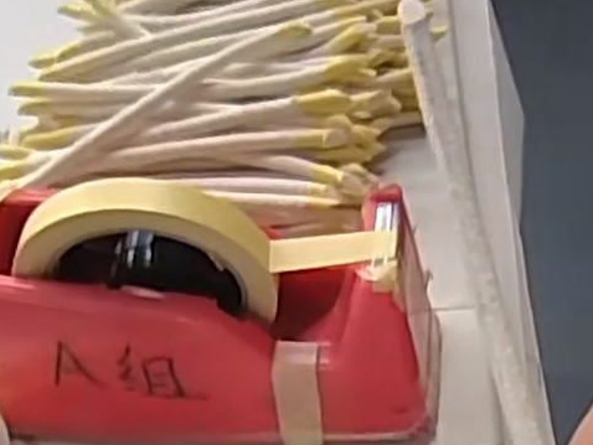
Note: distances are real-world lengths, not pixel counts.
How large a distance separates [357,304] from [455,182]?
0.288 feet

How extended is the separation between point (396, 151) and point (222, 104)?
0.340 ft

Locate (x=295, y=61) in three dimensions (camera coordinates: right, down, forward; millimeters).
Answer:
(0, -87, 522)

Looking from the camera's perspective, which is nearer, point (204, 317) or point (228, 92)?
point (204, 317)

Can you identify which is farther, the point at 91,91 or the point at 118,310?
the point at 91,91

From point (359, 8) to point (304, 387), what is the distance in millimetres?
245

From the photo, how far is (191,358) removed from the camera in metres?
0.380

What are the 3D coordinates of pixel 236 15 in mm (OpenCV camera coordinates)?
(-34, -116, 548)

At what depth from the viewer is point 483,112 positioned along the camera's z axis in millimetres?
582

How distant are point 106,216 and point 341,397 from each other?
4.71 inches

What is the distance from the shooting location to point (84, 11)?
574 millimetres

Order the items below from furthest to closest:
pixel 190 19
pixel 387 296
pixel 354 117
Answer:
pixel 190 19
pixel 354 117
pixel 387 296

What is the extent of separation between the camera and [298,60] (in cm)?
52.2

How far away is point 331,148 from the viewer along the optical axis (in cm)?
48.8

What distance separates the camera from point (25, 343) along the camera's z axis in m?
0.386

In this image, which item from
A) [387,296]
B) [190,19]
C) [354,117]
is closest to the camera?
[387,296]

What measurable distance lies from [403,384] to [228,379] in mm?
72

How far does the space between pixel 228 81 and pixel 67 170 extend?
0.097 m

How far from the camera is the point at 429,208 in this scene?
50.0cm

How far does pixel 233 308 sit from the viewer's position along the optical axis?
1.286 ft

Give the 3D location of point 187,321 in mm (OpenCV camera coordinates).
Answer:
(-42, 39, 373)

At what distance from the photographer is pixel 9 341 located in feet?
1.269

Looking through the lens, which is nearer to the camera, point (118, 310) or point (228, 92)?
point (118, 310)
